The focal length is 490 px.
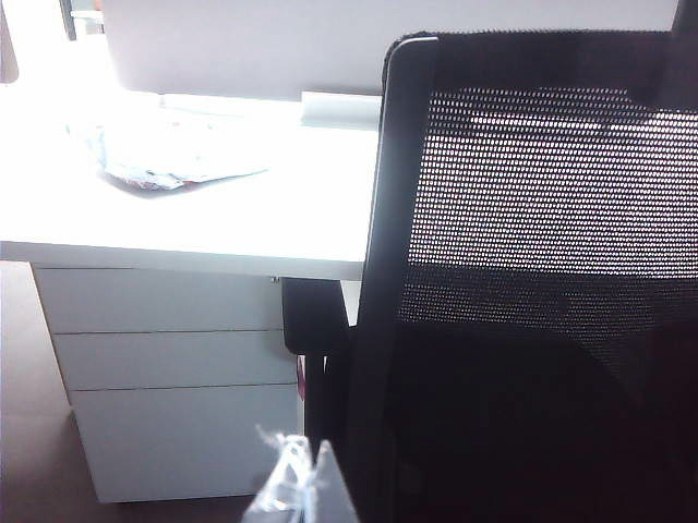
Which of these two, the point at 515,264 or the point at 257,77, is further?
the point at 257,77

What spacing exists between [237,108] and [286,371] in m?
0.586

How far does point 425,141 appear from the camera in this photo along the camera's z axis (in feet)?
1.174

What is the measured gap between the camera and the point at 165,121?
0.807m

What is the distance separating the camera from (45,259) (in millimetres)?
528

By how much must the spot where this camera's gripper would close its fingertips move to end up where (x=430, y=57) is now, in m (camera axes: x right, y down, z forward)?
(0.056, -0.171, 0.226)

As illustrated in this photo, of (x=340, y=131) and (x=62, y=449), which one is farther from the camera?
(x=62, y=449)

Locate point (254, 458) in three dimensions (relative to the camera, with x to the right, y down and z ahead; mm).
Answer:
(-215, 406, 1031)

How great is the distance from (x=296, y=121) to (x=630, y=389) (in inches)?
31.60

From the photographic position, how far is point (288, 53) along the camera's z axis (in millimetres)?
1065

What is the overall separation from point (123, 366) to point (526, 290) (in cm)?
75.8

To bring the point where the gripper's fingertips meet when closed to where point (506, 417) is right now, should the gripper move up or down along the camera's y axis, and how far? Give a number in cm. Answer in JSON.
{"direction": "down", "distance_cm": 12.5}

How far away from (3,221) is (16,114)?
0.550 meters

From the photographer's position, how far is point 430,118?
0.347 meters

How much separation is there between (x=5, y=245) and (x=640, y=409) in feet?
2.254

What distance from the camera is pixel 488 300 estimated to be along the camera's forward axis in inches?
17.47

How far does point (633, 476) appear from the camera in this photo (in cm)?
57.4

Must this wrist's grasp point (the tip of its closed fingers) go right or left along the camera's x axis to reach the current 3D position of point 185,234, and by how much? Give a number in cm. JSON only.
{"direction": "left", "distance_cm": 18.3}

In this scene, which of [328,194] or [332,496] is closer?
[332,496]

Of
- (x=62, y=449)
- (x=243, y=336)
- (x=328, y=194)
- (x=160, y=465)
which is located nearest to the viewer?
(x=328, y=194)

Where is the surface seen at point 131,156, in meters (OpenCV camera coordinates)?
(-0.307, -0.144, 0.674)

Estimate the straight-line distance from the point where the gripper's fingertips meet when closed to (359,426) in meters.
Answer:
0.442

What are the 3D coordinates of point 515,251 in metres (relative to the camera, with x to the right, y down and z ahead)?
(0.132, -0.010, 0.416)

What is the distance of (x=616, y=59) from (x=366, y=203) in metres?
0.390

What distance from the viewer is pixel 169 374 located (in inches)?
35.99

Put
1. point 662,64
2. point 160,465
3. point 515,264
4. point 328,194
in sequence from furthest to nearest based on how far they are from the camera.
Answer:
point 160,465, point 328,194, point 515,264, point 662,64

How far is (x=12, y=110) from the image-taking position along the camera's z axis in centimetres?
99.4
